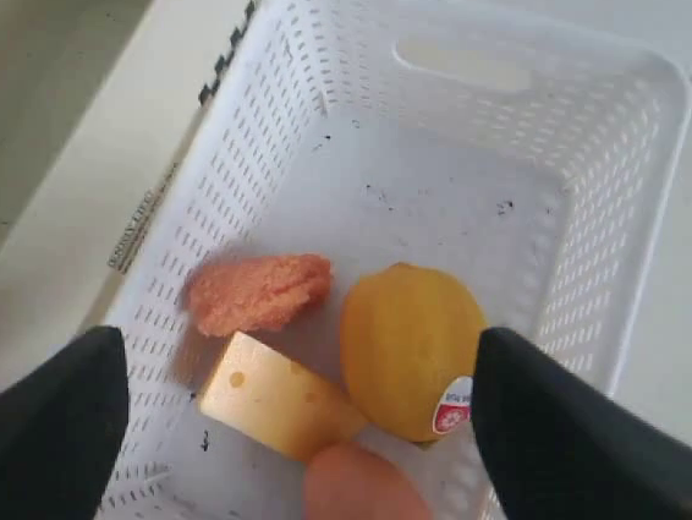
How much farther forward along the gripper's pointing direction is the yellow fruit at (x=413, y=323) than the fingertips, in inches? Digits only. 3.2
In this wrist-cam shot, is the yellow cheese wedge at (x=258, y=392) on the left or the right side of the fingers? left
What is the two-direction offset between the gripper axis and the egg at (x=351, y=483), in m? right 0.020, down 0.099
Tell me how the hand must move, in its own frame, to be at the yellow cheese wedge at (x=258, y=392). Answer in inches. left 0.5, down 2.9, forward 3.4
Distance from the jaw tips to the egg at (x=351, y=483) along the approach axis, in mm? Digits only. 67
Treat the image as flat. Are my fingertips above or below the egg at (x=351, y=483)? above
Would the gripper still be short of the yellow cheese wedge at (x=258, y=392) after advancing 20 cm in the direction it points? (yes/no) no
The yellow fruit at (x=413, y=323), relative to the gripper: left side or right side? right
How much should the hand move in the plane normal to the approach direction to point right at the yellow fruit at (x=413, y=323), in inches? right 1.6, down 1.6
